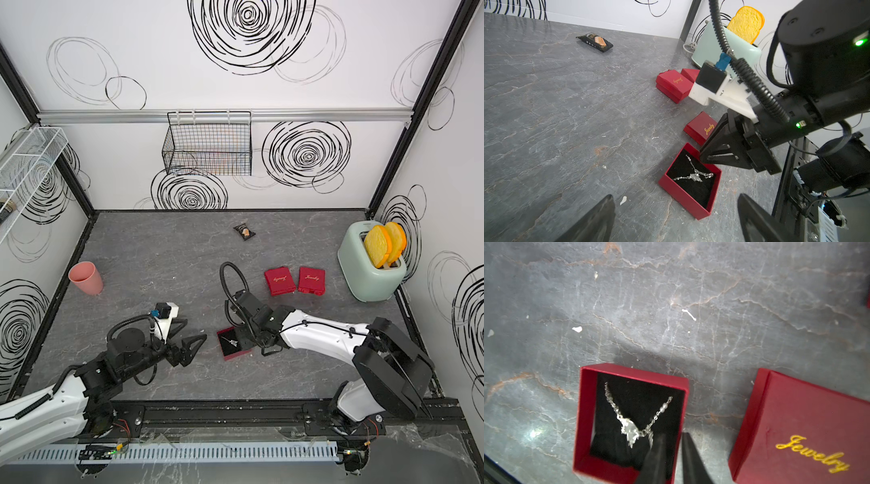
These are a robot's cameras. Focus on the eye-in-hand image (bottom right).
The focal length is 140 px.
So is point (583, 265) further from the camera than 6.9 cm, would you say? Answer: yes
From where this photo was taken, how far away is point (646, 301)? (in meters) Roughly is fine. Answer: The camera is 0.13 m from point (646, 301).
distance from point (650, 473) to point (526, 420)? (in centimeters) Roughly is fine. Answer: roughly 19 cm
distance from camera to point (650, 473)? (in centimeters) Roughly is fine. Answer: I'd estimate 6 cm.
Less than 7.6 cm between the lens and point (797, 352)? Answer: no
